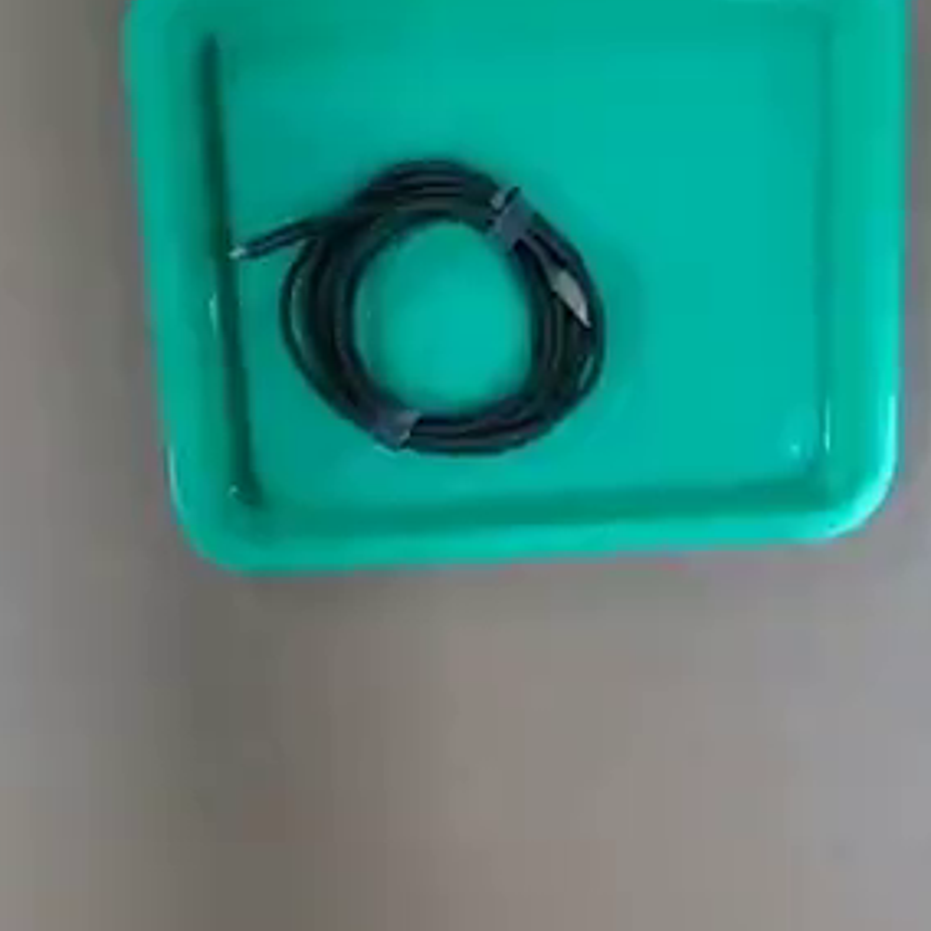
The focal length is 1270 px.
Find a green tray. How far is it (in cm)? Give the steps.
Position in the image: (837, 273)
Edge pixels: (145, 268), (904, 223)
Apparent span = √((904 - 145)² + (268 - 223)²) = 760 px
Actual span ≈ 33.8 cm
Distance from the camera = focal length × actual span / apparent span = 1270 × 33.8 / 760 = 56.5 cm
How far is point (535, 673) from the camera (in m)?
0.630
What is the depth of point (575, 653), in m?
0.627
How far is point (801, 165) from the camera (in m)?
0.575
